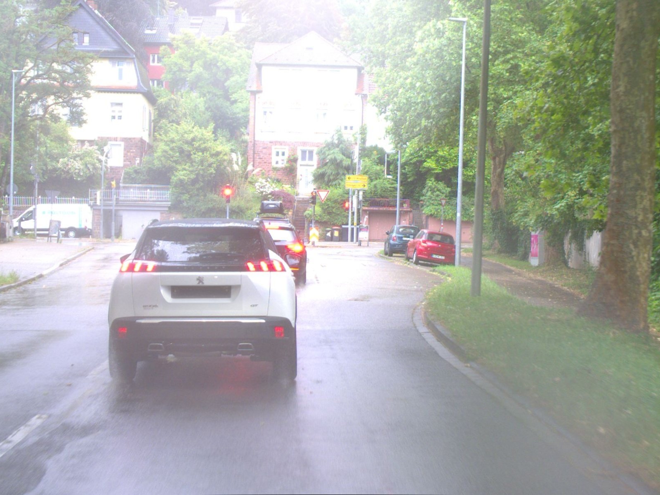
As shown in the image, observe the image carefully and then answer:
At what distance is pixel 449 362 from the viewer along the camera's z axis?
1570 centimetres

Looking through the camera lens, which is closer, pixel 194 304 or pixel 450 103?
pixel 194 304

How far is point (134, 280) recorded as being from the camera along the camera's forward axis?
12.4 meters

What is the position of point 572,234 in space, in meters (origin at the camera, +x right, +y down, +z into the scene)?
(8.34, -0.45, 48.59)

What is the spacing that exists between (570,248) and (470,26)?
1134cm

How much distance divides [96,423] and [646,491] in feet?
14.1

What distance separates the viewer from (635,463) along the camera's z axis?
878 centimetres

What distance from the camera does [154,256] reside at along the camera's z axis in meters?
12.5

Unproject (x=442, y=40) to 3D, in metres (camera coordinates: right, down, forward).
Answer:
(3.99, -7.27, 49.93)

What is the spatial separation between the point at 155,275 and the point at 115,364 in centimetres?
84

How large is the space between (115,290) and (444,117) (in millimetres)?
40648

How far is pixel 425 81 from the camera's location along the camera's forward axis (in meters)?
53.1

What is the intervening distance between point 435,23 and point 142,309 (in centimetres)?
4470

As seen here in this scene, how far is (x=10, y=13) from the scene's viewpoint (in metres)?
73.5

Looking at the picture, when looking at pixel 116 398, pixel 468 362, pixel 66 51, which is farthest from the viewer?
pixel 66 51

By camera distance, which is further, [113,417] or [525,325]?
[525,325]

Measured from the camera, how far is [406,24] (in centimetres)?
6200

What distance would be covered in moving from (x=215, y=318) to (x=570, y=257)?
45.5 metres

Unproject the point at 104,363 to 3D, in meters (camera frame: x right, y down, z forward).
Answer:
(-1.96, 1.00, 12.31)

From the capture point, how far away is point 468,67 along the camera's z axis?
4970cm

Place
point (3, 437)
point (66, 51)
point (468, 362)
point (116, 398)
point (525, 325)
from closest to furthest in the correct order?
point (3, 437) → point (116, 398) → point (468, 362) → point (525, 325) → point (66, 51)

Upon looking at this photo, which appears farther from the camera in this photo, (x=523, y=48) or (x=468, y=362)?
(x=523, y=48)

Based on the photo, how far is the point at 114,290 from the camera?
1269 cm
